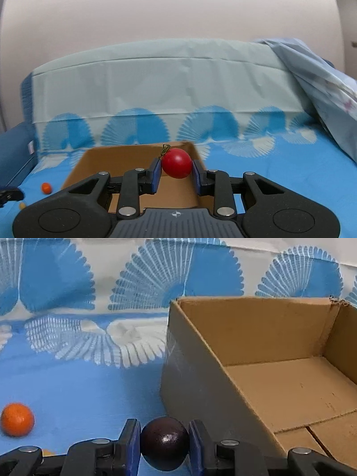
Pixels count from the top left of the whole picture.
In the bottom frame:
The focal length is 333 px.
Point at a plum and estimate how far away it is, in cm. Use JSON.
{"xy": [164, 443], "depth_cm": 13.8}
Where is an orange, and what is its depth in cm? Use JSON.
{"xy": [17, 419], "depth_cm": 33.2}
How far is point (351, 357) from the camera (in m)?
0.450
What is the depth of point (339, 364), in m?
0.472
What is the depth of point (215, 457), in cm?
10.3
